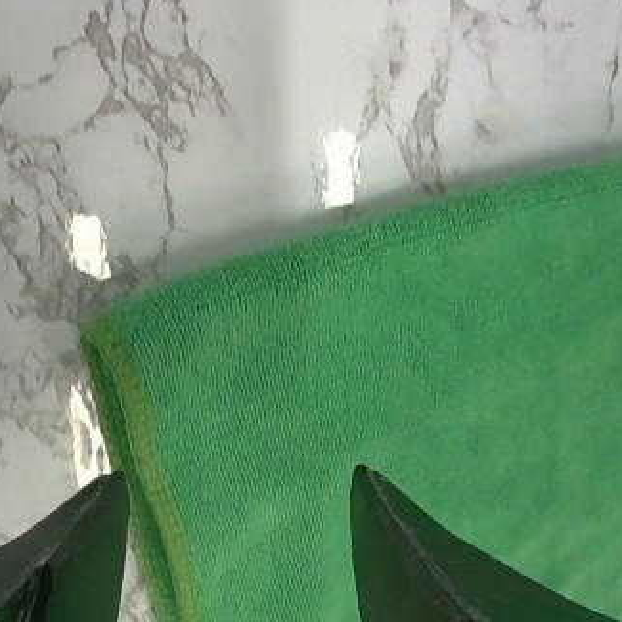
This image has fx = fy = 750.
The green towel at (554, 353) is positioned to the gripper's right.
